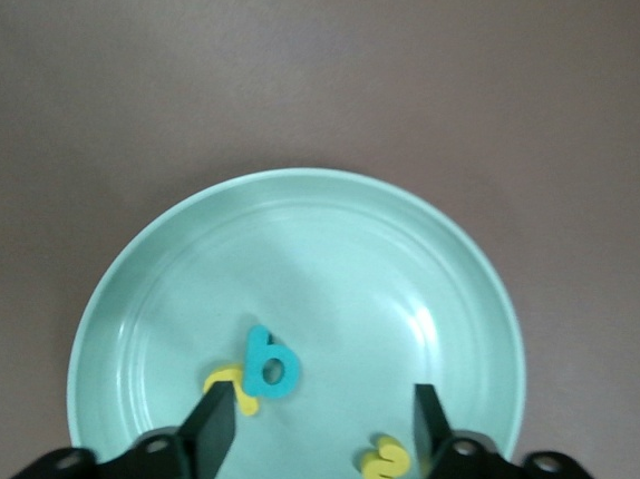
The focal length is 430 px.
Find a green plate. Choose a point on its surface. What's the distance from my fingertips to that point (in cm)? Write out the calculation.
Where the fingertips would meet: pixel (326, 403), depth ≈ 16.4 cm
Green plate: pixel (360, 277), depth ≈ 20.8 cm
Forward = object depth − fingertip depth = 20.8 − 16.4 = 4.4 cm
Right of the fingertips ≈ 1.3 cm
Down from the fingertips ≈ -4.5 cm
Total distance = √(forward² + right² + down²) = √(4.4² + 1.3² + (-4.5)²) = 6.4 cm
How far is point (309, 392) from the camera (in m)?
0.210
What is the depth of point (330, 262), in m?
0.206
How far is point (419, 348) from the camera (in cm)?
21.4
